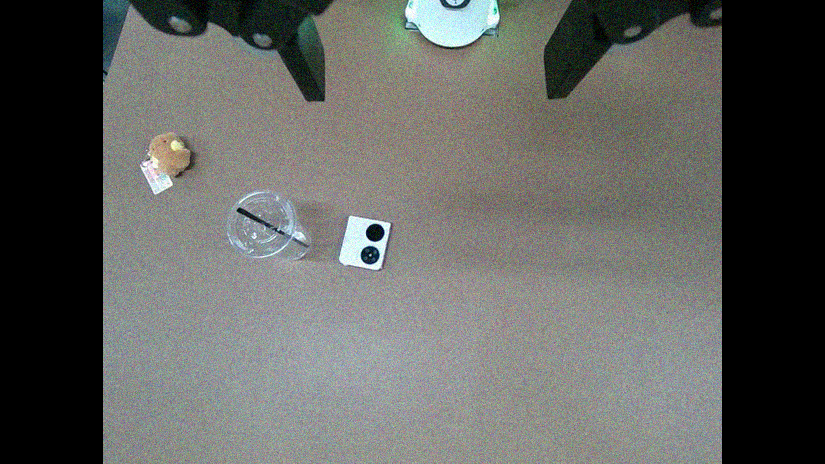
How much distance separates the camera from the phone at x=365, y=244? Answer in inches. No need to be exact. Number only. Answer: 25
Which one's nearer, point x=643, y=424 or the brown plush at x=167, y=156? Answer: point x=643, y=424
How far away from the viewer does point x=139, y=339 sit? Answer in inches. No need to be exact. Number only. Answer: 24
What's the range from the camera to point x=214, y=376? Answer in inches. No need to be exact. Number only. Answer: 24
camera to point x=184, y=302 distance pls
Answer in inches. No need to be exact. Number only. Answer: 25
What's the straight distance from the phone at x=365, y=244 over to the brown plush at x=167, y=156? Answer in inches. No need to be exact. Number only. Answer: 15
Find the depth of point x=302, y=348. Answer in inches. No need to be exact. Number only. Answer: 24
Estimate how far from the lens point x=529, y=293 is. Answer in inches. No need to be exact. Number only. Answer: 25
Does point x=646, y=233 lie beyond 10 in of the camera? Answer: yep
